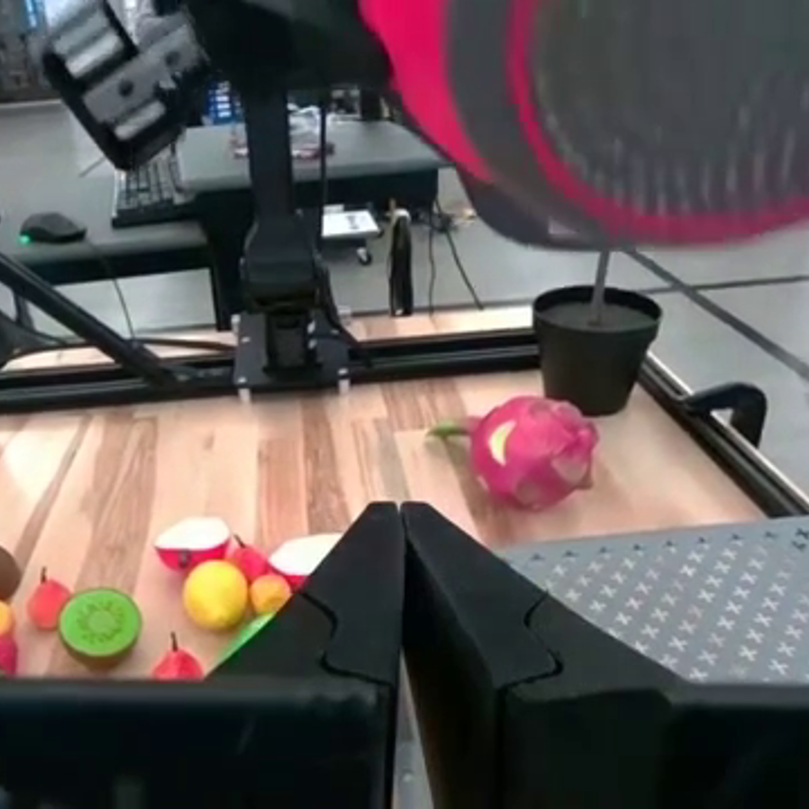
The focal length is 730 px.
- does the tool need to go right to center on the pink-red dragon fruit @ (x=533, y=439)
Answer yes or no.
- yes
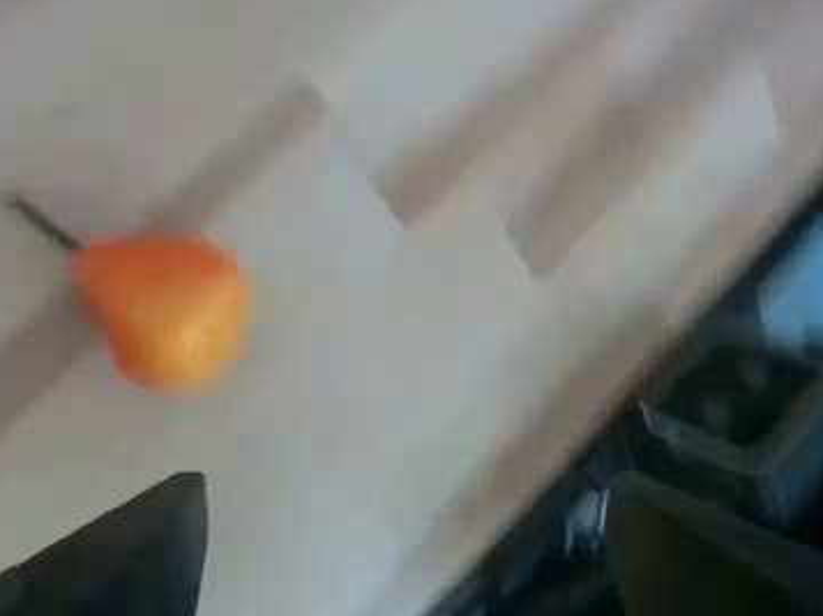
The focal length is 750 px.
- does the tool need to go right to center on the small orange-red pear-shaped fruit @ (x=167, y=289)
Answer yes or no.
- no
